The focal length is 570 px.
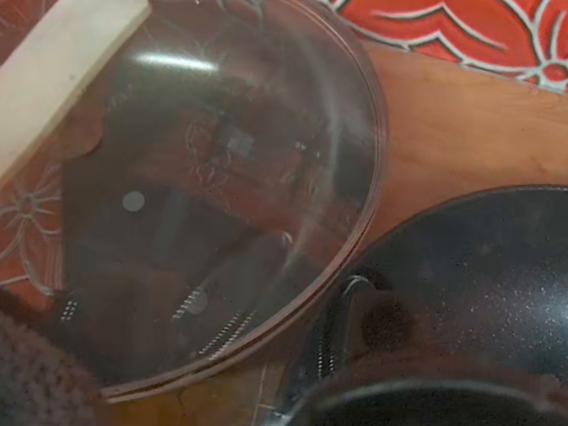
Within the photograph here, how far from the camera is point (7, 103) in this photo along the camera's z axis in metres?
0.304

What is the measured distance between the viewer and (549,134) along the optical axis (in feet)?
1.522

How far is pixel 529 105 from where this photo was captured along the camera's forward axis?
485mm

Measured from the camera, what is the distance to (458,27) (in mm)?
536

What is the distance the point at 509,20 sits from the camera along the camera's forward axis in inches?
20.07

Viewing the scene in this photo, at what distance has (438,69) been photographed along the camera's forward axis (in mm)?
526
